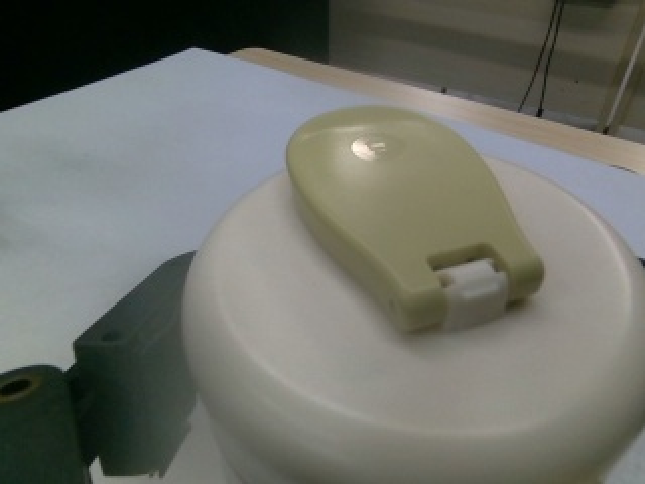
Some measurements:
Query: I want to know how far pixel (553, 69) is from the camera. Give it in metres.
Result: 1.309 metres.
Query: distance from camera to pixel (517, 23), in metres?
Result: About 1.286 metres from the camera.
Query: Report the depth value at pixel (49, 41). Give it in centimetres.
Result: About 75.7 centimetres from the camera.
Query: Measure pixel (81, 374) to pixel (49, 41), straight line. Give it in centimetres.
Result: Just about 87.8 centimetres.
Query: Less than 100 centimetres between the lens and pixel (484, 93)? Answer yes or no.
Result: no
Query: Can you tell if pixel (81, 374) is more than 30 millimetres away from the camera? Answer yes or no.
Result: yes
